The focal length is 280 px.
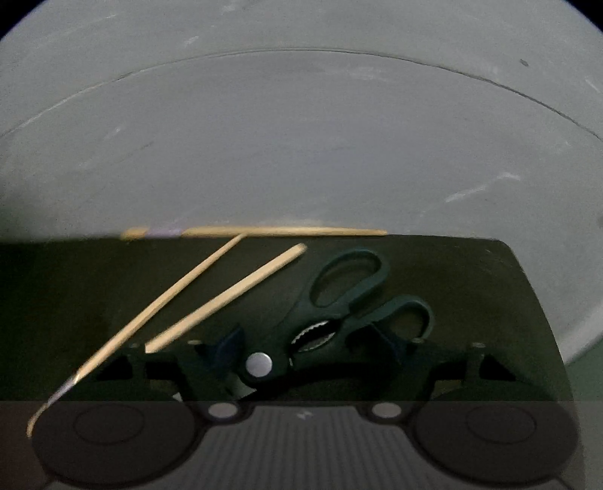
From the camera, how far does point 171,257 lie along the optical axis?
19.5 centimetres

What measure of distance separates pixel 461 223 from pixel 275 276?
164mm

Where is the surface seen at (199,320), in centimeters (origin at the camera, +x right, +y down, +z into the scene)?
(-6.7, 3.3, 16.0)

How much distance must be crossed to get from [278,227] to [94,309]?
16.1 cm

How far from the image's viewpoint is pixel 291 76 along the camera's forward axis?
0.437 ft

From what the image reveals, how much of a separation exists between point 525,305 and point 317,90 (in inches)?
8.13

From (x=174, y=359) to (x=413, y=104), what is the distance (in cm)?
17.9

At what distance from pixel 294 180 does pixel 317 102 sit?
59 mm

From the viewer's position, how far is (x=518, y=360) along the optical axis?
0.14 m

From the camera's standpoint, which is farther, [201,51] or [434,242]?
[434,242]

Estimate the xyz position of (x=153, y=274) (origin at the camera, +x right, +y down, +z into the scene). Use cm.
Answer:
(-11.5, 0.6, 18.5)

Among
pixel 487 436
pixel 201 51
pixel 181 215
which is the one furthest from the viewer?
pixel 181 215

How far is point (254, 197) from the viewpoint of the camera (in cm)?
20.1

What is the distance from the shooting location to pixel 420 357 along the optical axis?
0.08 meters

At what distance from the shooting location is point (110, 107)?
5.19 inches

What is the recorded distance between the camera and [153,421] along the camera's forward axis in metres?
0.05

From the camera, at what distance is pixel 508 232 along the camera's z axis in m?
0.22

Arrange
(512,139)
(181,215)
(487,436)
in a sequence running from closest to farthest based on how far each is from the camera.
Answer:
(487,436), (512,139), (181,215)

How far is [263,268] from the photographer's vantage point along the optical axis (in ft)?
0.60

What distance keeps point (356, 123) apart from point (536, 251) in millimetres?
249

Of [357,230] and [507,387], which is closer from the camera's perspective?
[507,387]

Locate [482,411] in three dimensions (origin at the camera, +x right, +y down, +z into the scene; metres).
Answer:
(0.041, 0.034, 0.050)

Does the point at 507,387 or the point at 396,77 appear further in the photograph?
the point at 396,77
